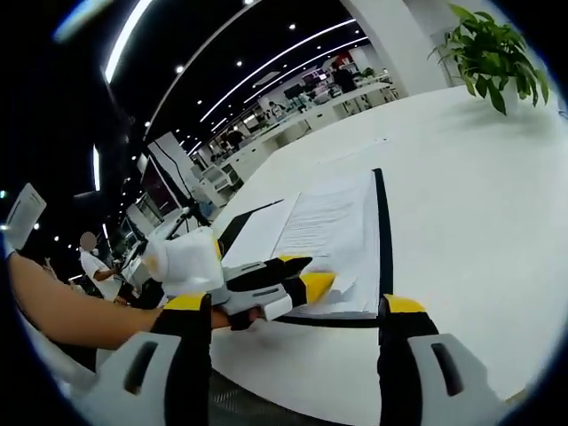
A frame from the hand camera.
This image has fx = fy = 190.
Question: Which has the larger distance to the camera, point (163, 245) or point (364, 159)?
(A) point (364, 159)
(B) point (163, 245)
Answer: A

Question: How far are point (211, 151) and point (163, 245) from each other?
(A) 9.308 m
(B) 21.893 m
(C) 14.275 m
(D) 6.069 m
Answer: D

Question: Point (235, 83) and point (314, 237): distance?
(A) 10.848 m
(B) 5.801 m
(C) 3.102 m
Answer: B

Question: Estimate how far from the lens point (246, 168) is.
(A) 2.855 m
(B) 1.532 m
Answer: A

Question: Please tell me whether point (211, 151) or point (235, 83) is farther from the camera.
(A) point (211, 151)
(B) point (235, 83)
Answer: A

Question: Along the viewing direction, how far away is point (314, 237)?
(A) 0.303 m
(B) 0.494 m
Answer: A

